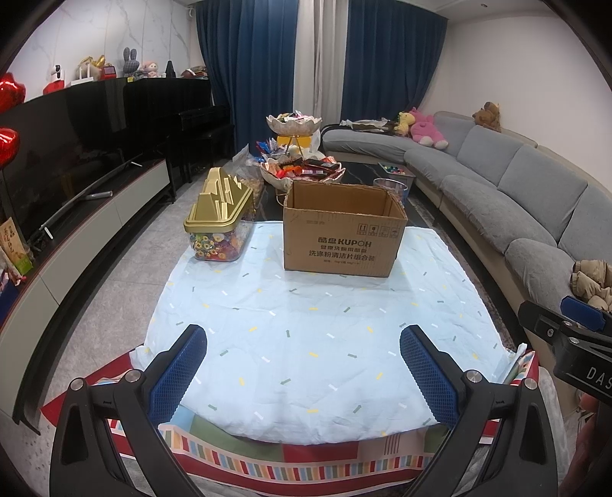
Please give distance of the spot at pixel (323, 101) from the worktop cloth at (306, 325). 2.72m
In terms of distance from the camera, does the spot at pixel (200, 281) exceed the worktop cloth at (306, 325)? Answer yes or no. yes
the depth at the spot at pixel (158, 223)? 1.44m
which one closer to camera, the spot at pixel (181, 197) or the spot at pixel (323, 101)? the spot at pixel (181, 197)
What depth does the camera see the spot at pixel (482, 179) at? 1.36m
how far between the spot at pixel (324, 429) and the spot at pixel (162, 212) 1.82m
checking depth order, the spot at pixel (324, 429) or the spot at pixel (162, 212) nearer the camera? the spot at pixel (324, 429)
